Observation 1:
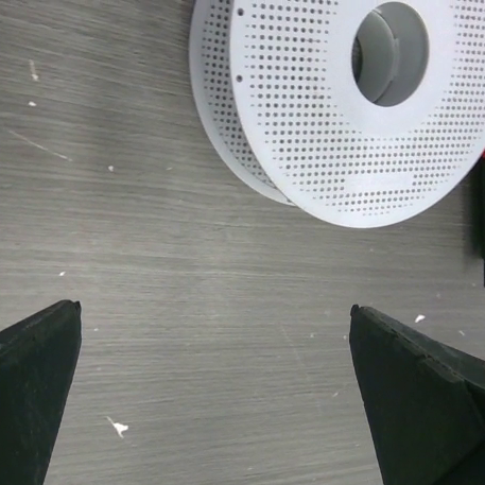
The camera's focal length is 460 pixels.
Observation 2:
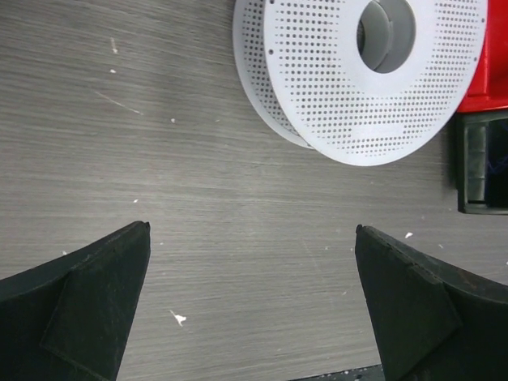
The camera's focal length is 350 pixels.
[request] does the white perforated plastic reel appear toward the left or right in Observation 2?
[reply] Right
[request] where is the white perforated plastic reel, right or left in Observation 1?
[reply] Right
